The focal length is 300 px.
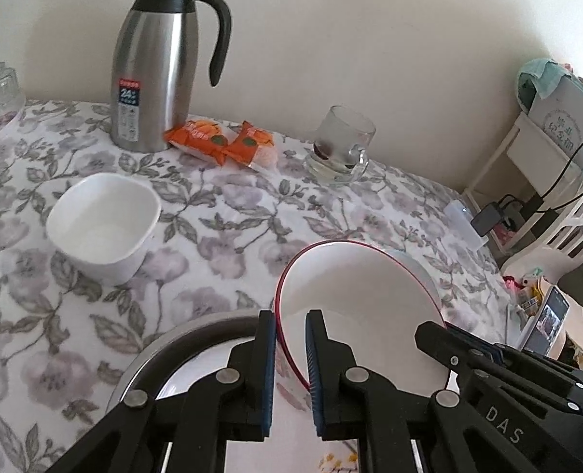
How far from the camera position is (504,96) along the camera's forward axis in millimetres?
505

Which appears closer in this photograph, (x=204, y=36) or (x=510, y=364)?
(x=510, y=364)

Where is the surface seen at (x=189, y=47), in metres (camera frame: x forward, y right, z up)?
(0.323, -0.135, 0.255)

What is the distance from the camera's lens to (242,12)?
384mm

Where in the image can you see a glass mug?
[341,148]

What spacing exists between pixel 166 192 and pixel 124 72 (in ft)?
0.582

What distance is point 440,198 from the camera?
1.972ft

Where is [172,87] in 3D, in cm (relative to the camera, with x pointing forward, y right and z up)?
(34.1, -16.0, 20.3)

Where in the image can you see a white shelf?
(543, 152)

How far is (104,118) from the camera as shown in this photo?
0.412 meters

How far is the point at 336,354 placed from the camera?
0.297ft

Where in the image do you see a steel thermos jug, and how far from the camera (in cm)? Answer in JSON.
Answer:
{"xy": [157, 65], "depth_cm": 30.7}

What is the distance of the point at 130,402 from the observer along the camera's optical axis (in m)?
0.060

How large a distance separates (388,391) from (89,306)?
0.911ft

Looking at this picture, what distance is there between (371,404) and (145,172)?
15.58 inches

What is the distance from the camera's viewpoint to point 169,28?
0.919 feet

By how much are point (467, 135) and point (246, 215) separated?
565mm

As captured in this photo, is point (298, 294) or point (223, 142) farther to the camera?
point (223, 142)

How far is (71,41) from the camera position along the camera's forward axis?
0.345 metres

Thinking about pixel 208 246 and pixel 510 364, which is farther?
pixel 208 246

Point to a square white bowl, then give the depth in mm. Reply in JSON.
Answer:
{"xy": [104, 225], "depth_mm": 290}

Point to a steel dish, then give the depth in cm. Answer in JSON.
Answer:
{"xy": [191, 331], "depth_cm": 20.0}
